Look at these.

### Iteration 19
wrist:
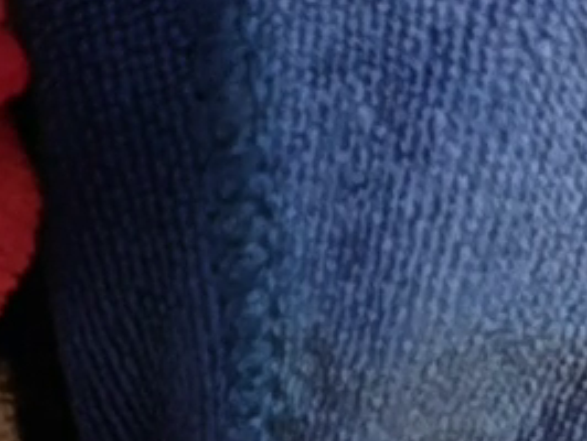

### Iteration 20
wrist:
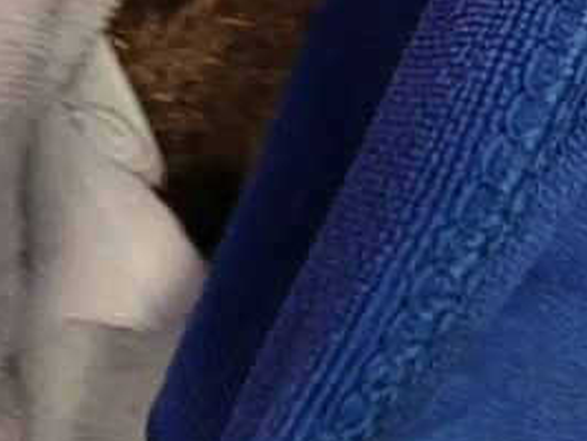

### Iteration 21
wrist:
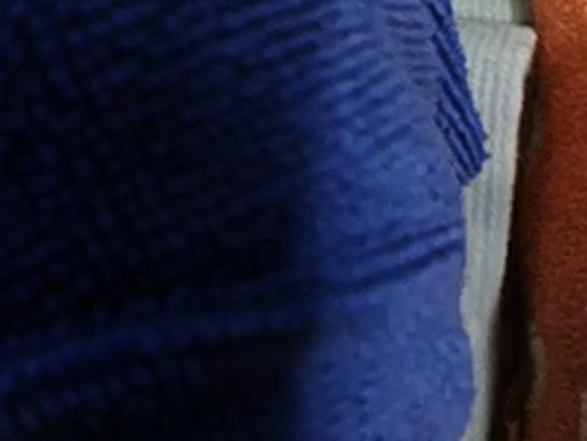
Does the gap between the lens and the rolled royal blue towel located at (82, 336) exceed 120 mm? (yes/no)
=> no
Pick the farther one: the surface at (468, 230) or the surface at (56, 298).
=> the surface at (468, 230)
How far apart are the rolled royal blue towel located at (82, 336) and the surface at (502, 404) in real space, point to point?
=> about 77 mm
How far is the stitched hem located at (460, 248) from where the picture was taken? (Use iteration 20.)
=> about 70 mm
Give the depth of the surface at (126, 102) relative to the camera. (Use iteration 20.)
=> about 150 mm
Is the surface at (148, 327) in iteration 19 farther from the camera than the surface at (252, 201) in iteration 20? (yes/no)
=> no
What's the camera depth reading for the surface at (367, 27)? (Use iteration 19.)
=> about 54 mm
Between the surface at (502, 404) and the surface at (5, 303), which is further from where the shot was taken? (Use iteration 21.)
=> the surface at (502, 404)
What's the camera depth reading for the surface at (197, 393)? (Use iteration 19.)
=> about 69 mm
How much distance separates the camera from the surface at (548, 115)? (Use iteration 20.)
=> about 69 mm
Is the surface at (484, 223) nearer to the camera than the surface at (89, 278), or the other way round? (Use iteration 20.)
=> the surface at (484, 223)
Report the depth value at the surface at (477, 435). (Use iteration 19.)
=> about 67 mm
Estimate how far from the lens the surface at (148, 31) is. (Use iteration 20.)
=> about 149 mm
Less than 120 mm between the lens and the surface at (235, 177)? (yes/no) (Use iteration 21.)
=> yes
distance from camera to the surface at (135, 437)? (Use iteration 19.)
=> about 76 mm
